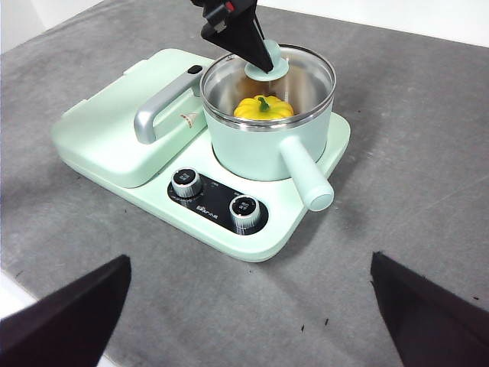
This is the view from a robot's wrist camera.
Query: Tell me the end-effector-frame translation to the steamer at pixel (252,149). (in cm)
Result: right: 0.2 cm; down: 3.1 cm; forward: 26.4 cm
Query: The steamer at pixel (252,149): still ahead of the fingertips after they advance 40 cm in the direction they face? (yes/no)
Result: no
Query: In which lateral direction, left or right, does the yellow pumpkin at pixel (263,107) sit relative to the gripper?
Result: right
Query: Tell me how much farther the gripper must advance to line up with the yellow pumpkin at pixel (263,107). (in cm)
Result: approximately 32.4 cm
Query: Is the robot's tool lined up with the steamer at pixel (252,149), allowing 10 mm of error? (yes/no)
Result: no
